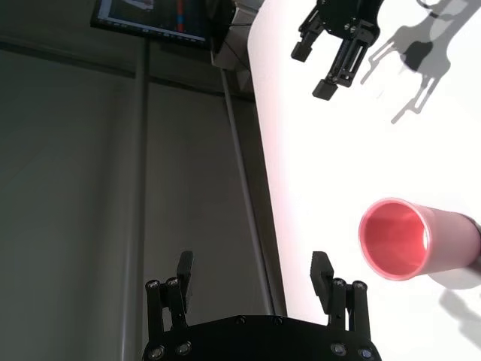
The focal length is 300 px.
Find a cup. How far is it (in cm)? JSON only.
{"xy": [408, 240], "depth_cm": 28.2}
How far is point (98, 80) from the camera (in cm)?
125.1
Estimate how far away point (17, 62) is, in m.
1.127
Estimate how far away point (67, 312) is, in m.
0.761
